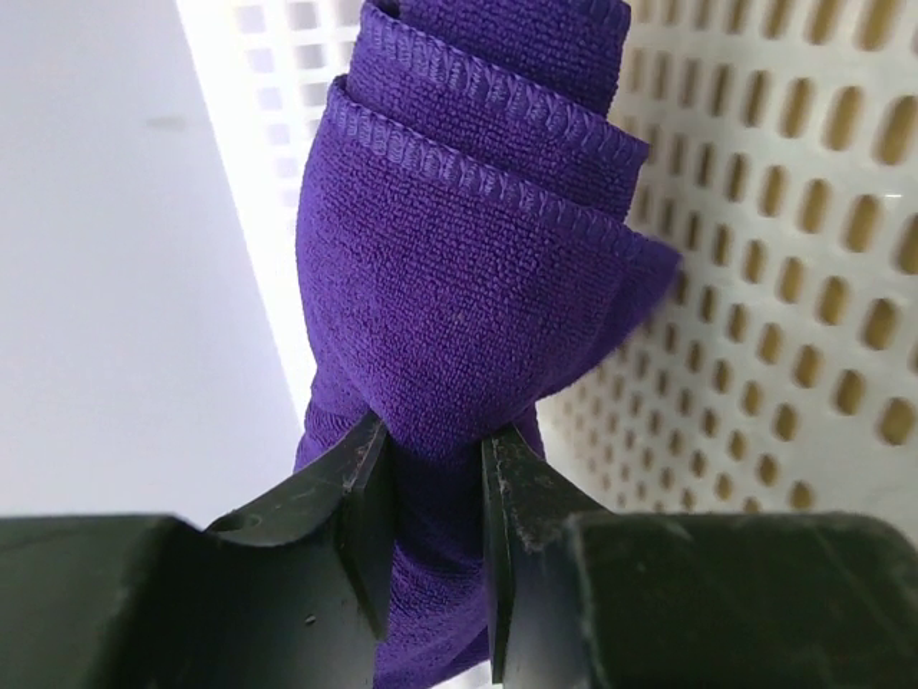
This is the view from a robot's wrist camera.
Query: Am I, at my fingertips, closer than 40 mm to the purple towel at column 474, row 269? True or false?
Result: false
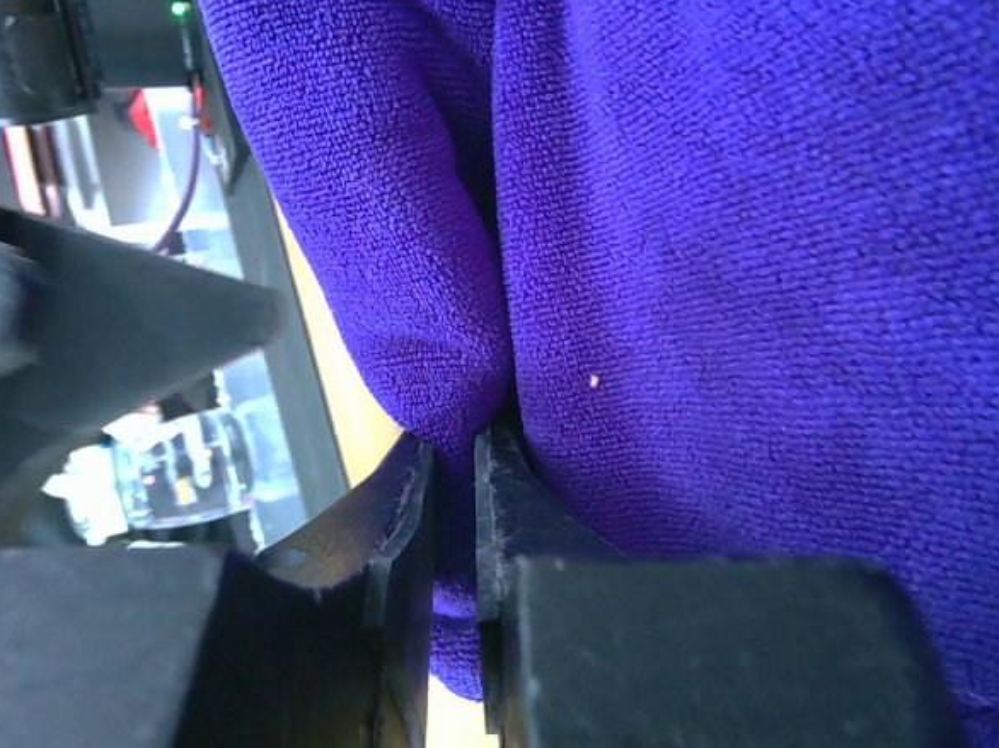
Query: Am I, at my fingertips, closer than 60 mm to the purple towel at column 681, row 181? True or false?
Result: false
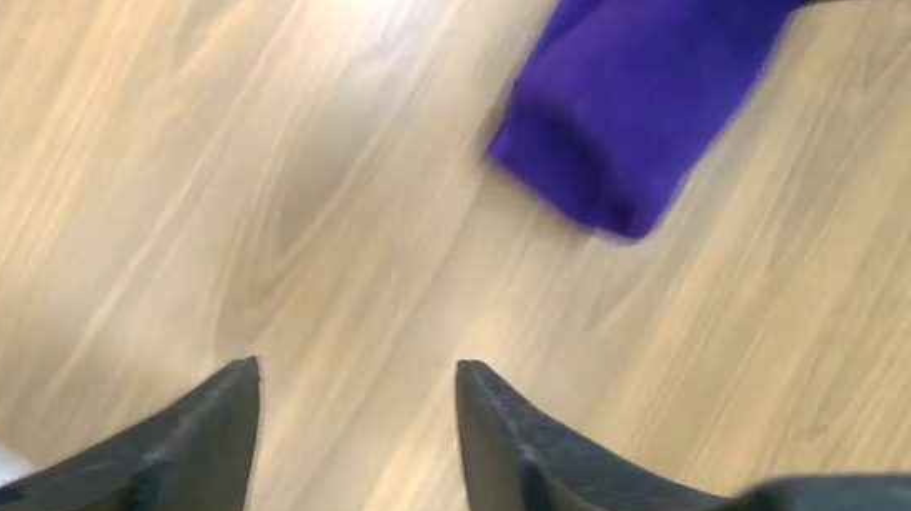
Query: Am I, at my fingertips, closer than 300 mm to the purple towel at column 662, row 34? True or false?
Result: true
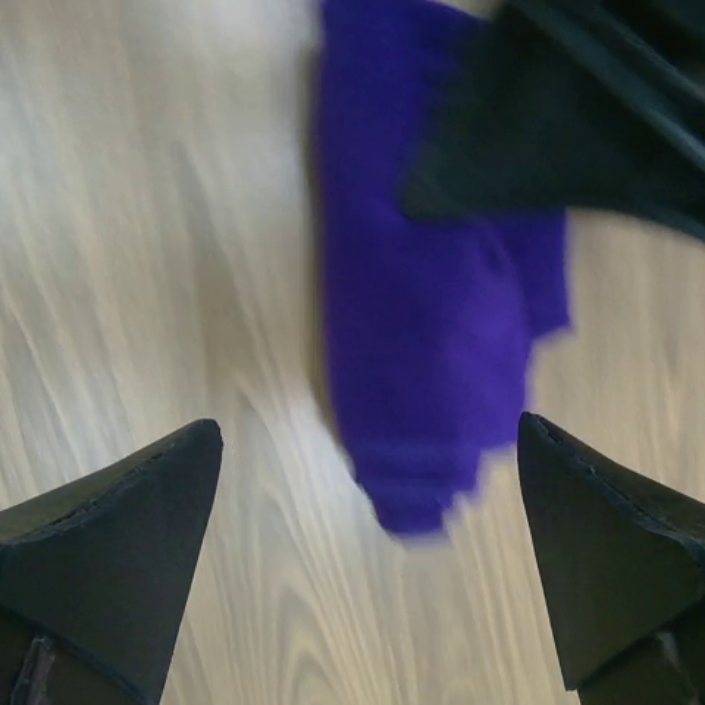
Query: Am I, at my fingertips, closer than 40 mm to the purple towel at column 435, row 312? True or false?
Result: false
